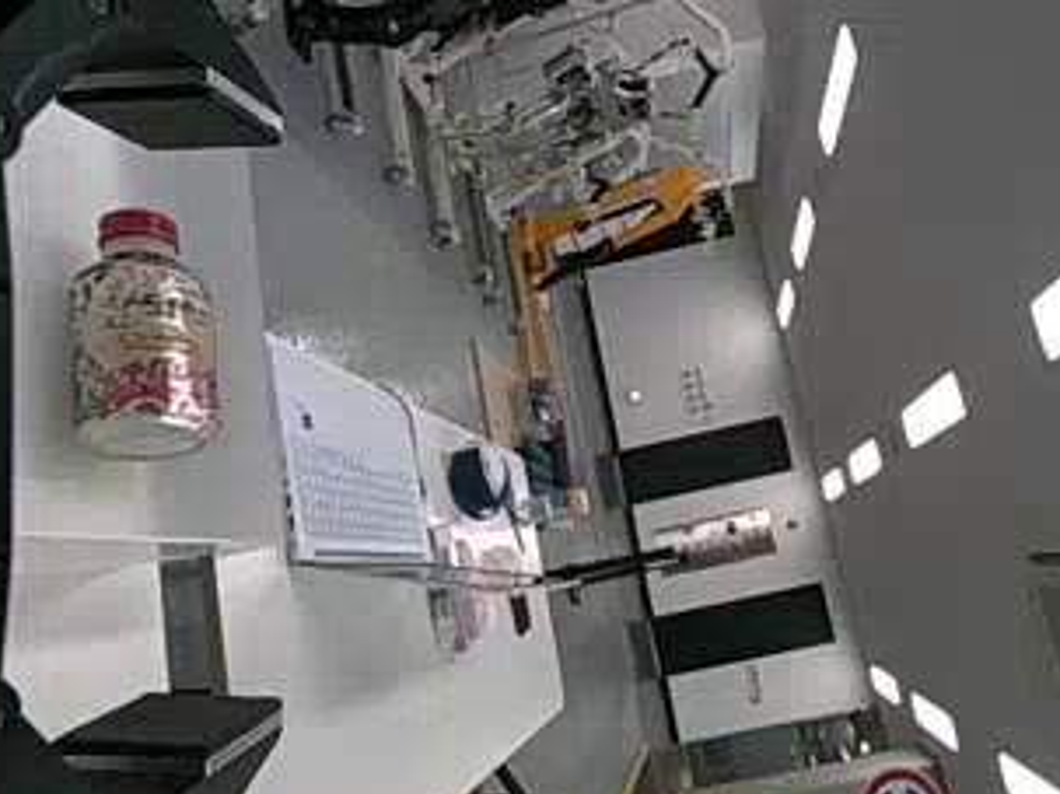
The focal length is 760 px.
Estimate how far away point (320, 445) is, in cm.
89.8
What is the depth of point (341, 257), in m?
2.901
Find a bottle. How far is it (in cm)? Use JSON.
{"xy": [145, 376], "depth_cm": 38.0}
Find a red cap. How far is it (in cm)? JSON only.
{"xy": [124, 222], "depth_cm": 41.0}
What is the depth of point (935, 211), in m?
4.295
